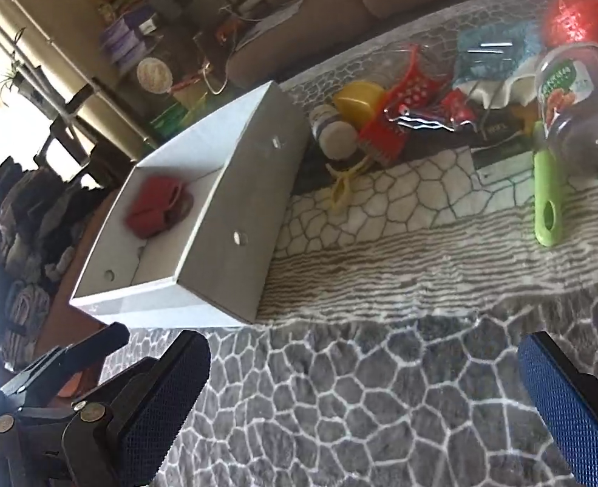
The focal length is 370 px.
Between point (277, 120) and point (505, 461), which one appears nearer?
point (505, 461)

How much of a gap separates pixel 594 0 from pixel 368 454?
425 millimetres

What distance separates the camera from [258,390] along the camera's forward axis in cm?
33.0

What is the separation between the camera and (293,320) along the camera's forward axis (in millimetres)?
352

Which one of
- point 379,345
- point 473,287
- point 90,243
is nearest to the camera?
point 473,287

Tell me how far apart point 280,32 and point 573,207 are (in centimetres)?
120.7

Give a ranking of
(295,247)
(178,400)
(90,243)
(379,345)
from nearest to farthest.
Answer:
(178,400) → (379,345) → (295,247) → (90,243)

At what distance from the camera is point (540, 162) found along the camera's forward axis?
24.7 centimetres

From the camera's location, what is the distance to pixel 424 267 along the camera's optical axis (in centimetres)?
29.0

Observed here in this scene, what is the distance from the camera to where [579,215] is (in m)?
0.219

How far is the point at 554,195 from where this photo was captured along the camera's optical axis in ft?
0.748

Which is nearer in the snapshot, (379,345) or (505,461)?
(505,461)

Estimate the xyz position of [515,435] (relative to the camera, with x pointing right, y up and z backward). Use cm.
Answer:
(12.4, -11.9, -17.6)

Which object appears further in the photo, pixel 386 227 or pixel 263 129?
pixel 263 129

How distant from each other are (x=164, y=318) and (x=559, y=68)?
0.480 m

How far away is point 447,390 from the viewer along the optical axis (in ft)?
0.729

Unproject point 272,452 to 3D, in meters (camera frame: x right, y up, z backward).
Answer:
(-0.028, -0.175, -0.282)

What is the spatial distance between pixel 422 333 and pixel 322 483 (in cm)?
13.9

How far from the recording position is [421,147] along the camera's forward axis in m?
0.372

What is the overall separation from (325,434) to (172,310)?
0.716 ft

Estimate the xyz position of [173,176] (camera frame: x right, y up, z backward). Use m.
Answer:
(-0.250, 0.128, -0.701)

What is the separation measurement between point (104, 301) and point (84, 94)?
1.284m

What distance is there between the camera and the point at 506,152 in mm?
265
